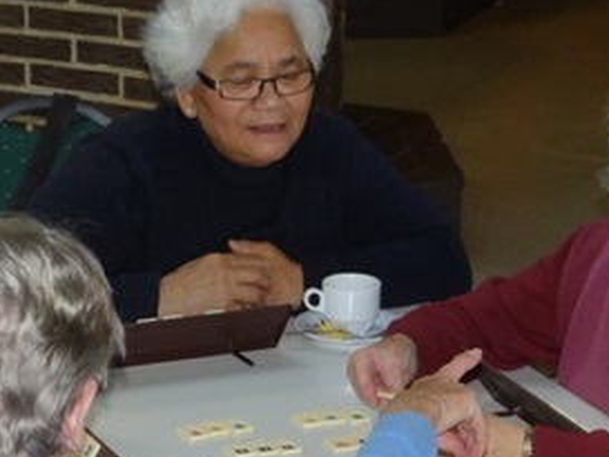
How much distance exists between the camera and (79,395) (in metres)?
1.75

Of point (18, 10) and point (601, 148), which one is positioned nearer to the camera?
point (18, 10)

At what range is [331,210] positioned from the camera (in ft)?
11.1

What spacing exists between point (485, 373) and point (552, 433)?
33 cm

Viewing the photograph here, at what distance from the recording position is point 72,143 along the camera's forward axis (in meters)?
3.52

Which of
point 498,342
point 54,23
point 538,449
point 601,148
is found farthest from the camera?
point 601,148

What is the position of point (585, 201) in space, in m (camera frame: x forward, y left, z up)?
(6.12, -0.83, 0.08)

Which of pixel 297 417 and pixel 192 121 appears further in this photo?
pixel 192 121

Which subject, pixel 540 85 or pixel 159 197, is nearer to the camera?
pixel 159 197

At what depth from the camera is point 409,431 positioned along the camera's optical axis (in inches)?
84.9

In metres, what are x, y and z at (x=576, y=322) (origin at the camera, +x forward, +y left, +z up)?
(2.90, -0.38, -0.13)

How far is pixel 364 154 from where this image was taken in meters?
3.41

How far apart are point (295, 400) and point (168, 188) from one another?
1.99 feet

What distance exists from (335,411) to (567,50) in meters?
5.10

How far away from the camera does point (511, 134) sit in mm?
6741

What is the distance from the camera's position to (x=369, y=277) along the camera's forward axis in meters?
3.07

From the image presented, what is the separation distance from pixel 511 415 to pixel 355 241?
2.52ft

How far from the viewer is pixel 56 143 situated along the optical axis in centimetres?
342

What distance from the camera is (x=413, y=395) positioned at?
2.53 metres

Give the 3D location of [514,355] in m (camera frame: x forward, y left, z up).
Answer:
(3.03, -0.31, -0.19)

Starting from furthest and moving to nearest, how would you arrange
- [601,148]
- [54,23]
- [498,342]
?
[601,148] > [54,23] > [498,342]

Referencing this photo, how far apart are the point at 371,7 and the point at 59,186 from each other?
472 cm

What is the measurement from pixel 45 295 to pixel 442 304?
1.34 metres
